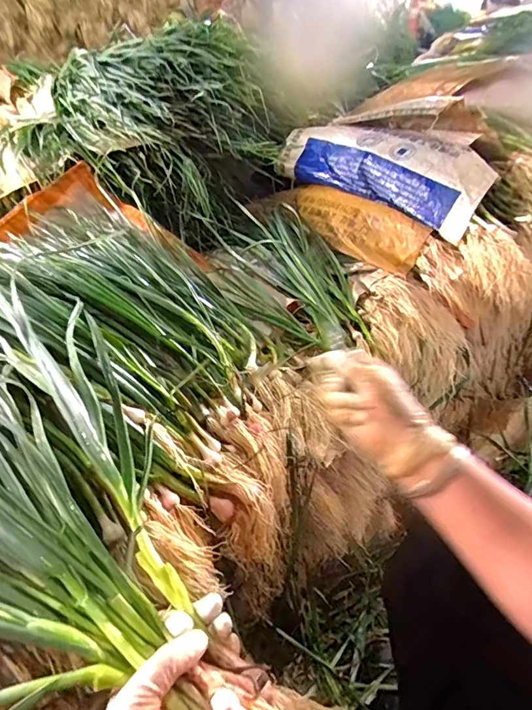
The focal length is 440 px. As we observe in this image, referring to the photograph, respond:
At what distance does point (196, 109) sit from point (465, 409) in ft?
3.213

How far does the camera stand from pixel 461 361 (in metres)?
0.804

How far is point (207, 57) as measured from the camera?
110.5 centimetres

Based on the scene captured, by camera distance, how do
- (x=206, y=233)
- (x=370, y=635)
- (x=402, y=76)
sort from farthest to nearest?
1. (x=402, y=76)
2. (x=206, y=233)
3. (x=370, y=635)

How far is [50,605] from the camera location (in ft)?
1.033

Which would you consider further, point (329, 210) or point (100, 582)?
point (329, 210)

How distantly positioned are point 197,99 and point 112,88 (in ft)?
0.700

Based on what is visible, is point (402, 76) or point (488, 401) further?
point (402, 76)

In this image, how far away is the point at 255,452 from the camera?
1.729ft

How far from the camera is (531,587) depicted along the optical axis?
33.5 centimetres

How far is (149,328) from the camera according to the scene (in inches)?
24.50

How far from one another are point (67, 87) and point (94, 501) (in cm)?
120.8

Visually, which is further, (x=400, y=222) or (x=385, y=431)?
(x=400, y=222)

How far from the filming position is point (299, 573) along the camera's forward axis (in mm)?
765

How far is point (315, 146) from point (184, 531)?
0.958 meters

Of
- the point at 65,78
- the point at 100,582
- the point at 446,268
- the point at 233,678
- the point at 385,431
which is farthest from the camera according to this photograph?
the point at 65,78

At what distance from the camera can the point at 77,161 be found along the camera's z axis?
942mm

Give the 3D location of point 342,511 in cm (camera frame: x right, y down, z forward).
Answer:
(11.8, 24.3, 67.5)

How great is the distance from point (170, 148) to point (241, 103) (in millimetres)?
227

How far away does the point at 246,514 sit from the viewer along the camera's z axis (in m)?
0.494

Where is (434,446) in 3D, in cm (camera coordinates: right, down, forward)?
(14.3, 7.8, 36.9)

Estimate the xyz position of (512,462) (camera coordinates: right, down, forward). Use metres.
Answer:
(0.558, 0.243, 0.984)

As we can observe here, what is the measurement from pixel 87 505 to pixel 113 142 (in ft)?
2.918
